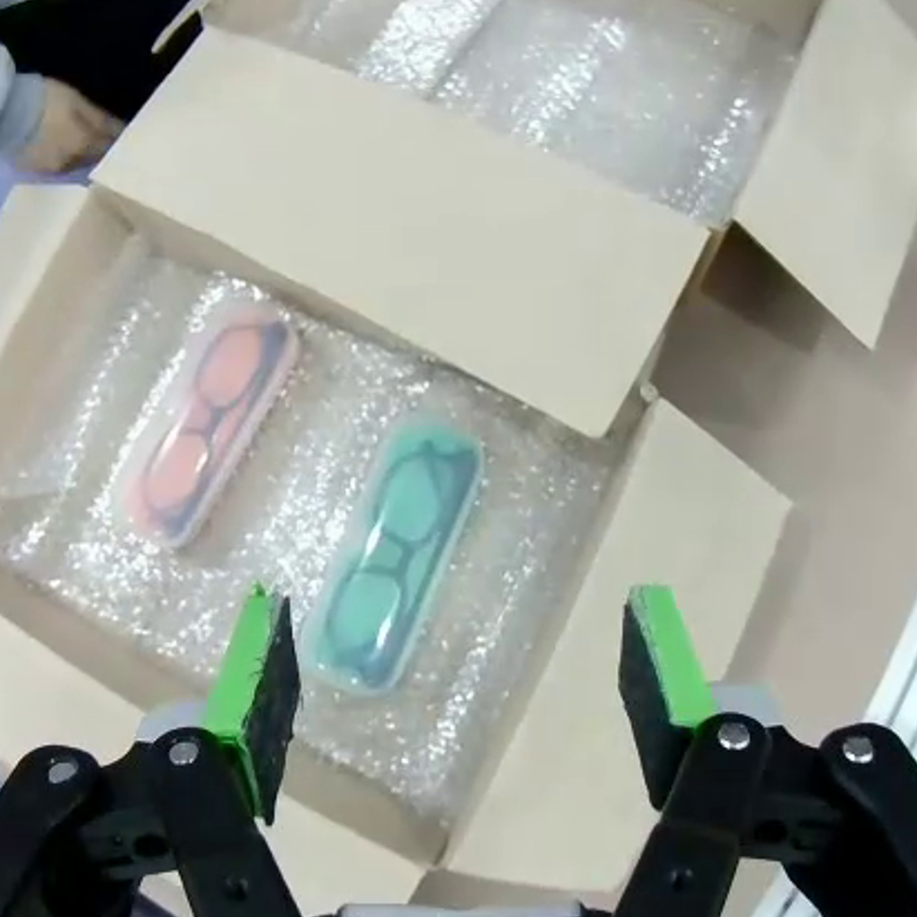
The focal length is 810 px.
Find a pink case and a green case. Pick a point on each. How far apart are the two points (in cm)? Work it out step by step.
Pink case: pixel (208, 425), depth ≈ 50.9 cm
Green case: pixel (398, 558), depth ≈ 45.7 cm
Offset across the image ≈ 14.5 cm
Depth offset = 50.9 - 45.7 = 5.2 cm
Distance = √(offset across the image² + depth offset²) = √(14.5² + 5.2²) = 15.4 cm
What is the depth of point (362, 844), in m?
0.344
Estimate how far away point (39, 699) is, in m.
0.403
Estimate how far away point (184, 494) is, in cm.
49.9
